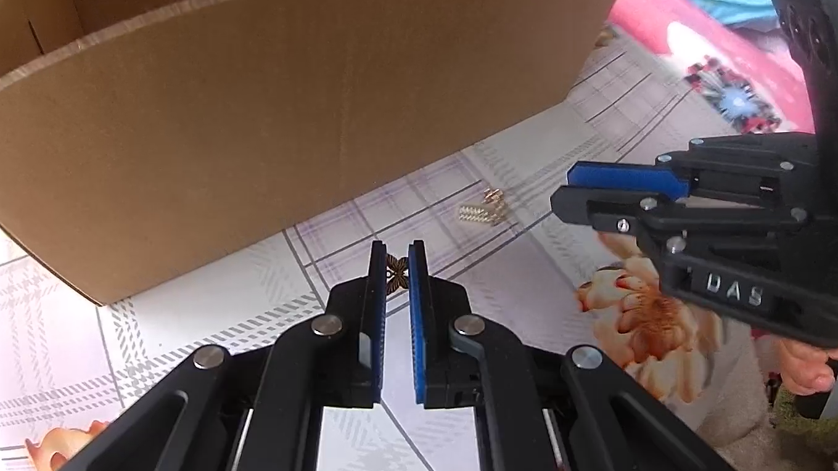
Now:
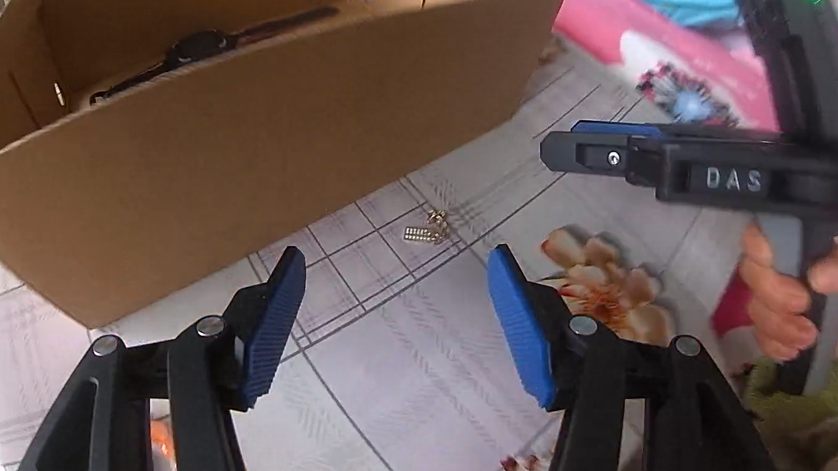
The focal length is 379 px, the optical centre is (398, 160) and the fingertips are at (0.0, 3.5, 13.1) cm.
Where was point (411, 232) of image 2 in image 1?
[466, 211]
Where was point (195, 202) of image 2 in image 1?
[234, 160]
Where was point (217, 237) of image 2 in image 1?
[252, 205]
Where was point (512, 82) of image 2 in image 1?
[571, 60]
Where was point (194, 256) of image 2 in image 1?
[224, 227]
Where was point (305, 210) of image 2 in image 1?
[351, 181]
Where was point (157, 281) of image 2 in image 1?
[179, 254]
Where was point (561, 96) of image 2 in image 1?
[613, 81]
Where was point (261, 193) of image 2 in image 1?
[309, 155]
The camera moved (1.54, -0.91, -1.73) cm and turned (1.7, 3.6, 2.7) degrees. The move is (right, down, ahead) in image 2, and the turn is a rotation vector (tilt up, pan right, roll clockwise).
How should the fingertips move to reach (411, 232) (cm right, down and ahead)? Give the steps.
Match in image 1: (466, 211)
Lens distortion: small
Without the rotation = (466, 211) rotated by (-1.7, -3.6, -2.7) degrees = (444, 219)
Shift in x = 444 − 411 = 33 px
Pixels from centre = 444 − 398 = 46 px
Depth = (focal length × move right − pixels from centre × move ahead) ÷ shift = (379 × 1.54 − 46 × (-1.73)) ÷ 33 = (583.66 − (-79.58)) ÷ 33 = 663.24 ÷ 33 = 20.1 cm
Right of the camera = (x − centre x) × depth ÷ focal length = (411 − 398) × 20.1 ÷ 379 = 0.7 cm
Down from the camera = (y − centre y) × depth ÷ focal length = (232 − 160) × 20.1 ÷ 379 = 3.8 cm
From the fingertips = (right, down, depth) − fingertips = (0.7, 3.8, 20.1) − (0.0, 3.5, 13.1) = (0.7, 0.3, 7.0) cm
Would the fingertips close on that exact spot? no
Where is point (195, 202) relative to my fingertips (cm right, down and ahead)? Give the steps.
Match in image 1: (234, 160)
Lens distortion: too large to triangulate
Depth ≈ 12.2 cm
Right of the camera ≈ -7.3 cm
Down from the camera ≈ 1.5 cm
From the fingertips = (right, down, depth) − fingertips = (-7.3, 1.5, 12.2) − (0.0, 3.5, 13.1) = (-7.3, -2.0, -0.9) cm
Would the fingertips close on that exact spot? no
